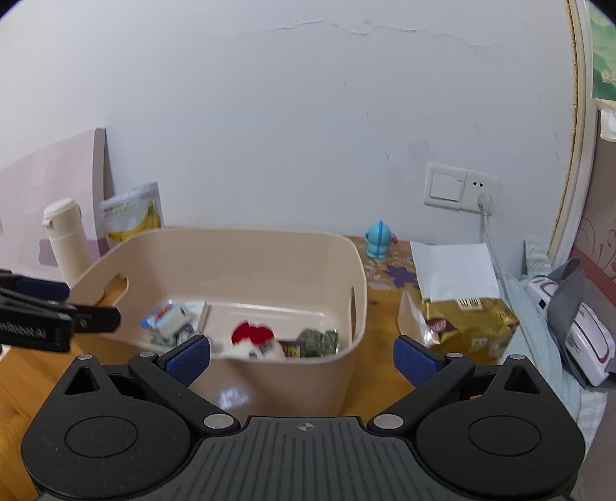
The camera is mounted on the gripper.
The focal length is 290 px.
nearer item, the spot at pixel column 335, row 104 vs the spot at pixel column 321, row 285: spot at pixel column 321, row 285
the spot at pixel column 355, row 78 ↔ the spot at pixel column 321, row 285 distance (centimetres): 40
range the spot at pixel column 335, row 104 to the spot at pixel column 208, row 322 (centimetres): 44
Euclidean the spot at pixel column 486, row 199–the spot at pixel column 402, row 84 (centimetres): 29
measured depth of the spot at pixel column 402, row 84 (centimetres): 44
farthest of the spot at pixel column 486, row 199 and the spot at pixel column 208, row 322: spot at pixel column 486, row 199
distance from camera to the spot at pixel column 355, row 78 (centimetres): 45
